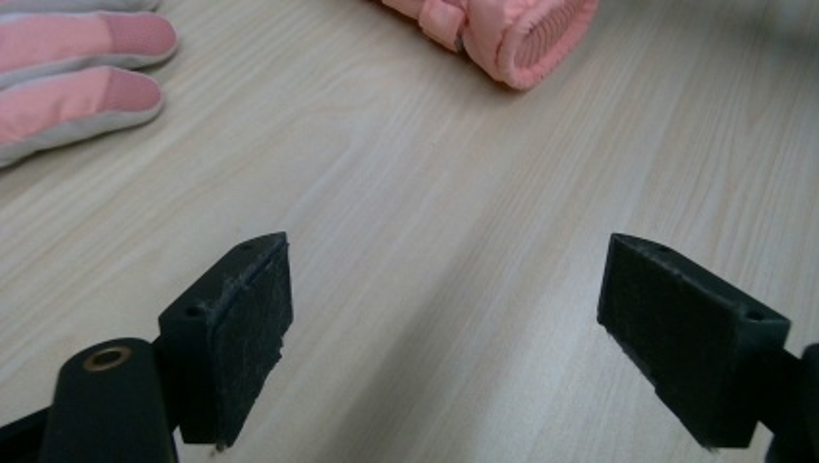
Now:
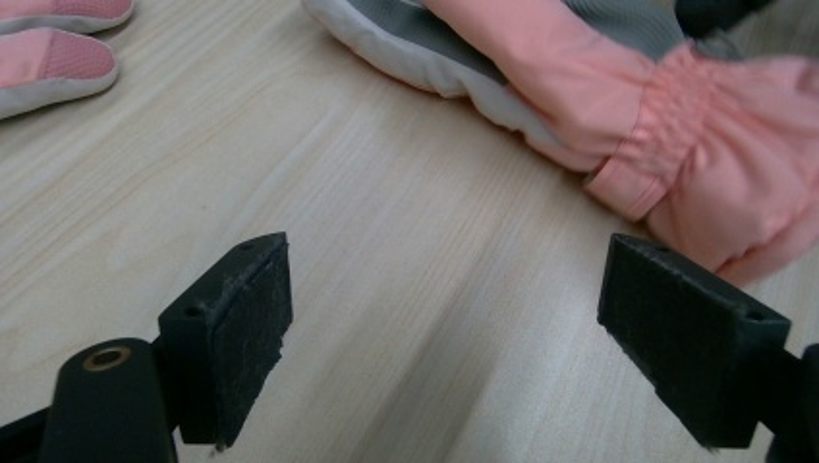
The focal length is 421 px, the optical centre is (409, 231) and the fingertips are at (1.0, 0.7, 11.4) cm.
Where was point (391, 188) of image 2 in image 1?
[407, 216]
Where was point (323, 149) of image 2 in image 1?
[346, 179]
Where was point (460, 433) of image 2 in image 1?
[465, 443]
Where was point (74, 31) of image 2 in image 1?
[126, 68]
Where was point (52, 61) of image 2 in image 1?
[109, 96]
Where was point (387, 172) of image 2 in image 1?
[403, 203]
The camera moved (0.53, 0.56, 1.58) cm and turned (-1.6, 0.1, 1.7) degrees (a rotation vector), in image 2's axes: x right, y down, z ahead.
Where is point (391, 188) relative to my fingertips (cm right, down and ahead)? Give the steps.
Same point in image 1: (407, 216)
Lens distortion: small, but the point shifts too little to triangulate reliably
Depth ≈ 16.0 cm
Right of the camera = (x - centre x) * depth / focal length = (391 - 409) * 16.0 / 421 = -0.7 cm
Down from the camera = (y - centre y) * depth / focal length = (188 - 231) * 16.0 / 421 = -1.6 cm
Offset = (right, down, depth) - fingertips = (-0.7, -1.6, 16.0) - (1.0, 0.7, 11.4) = (-1.7, -2.3, 4.6) cm
Between the fingers? no
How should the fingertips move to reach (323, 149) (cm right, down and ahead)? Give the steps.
Same point in image 1: (346, 179)
Lens distortion: small
Corrected for the turn = (346, 179) rotated by (1.6, -0.1, -1.7) degrees = (343, 169)
Parallax in x = 343 - 323 = 20 px
Pixels from centre = 343 - 409 = -66 px
Depth = (focal length * move right - pixels from centre * move ahead) / parallax = (421 * 0.53 - (-66) * 1.58) / 20 = (223.13 - (-104.28)) / 20 = 327.41 / 20 = 16.4 cm
Right of the camera = (x - centre x) * depth / focal length = (323 - 409) * 16.4 / 421 = -3.4 cm
Down from the camera = (y - centre y) * depth / focal length = (149 - 231) * 16.4 / 421 = -3.2 cm
Offset = (right, down, depth) - fingertips = (-3.4, -3.2, 16.4) - (1.0, 0.7, 11.4) = (-4.4, -3.9, 5.0) cm
Between the fingers? no
